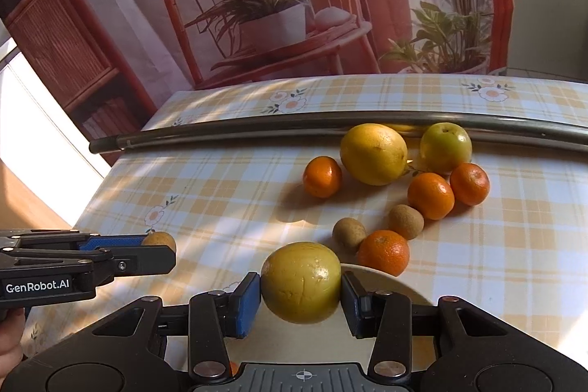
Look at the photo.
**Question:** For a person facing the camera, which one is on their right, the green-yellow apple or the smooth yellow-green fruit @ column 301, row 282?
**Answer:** the smooth yellow-green fruit

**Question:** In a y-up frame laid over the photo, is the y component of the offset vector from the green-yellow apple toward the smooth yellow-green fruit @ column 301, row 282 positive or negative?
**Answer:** negative

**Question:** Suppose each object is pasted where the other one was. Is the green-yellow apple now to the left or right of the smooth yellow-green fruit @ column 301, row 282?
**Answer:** left

